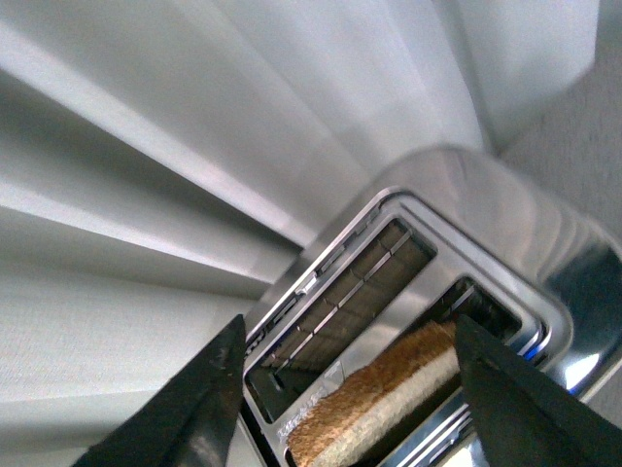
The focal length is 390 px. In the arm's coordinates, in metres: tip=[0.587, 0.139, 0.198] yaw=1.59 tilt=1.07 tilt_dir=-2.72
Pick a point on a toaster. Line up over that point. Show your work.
Toaster: at (450, 235)
Where the gripper would land: (461, 363)
Gap right in the image: about 0.004 m
Gap up in the image: about 0.065 m
Image right, in the arm's axes = (cos(yaw), sin(yaw)) = (cos(1.59), sin(1.59)) = (-0.019, 1.000)
Image up, in the arm's axes = (-sin(yaw), cos(yaw)) = (-1.000, -0.019)
Move = gap right * image right + gap up * image up = 0.004 * (-0.019, 1.000) + 0.065 * (-1.000, -0.019) = (-0.065, 0.003) m
Target = tip + move = (0.587, 0.139) + (-0.065, 0.003) = (0.522, 0.142) m
Length of the move = sqrt((-0.065)^2 + 0.003^2) = 0.065 m
Lined up to begin with (within 0.02 m)? 0.065 >= 0.02, so no
